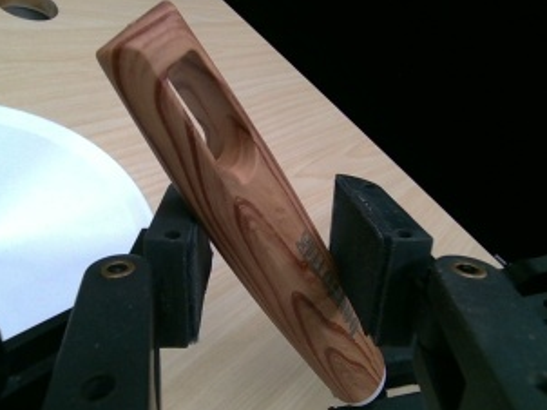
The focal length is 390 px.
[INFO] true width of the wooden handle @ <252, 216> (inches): 0.9
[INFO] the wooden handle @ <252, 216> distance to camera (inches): 3.4
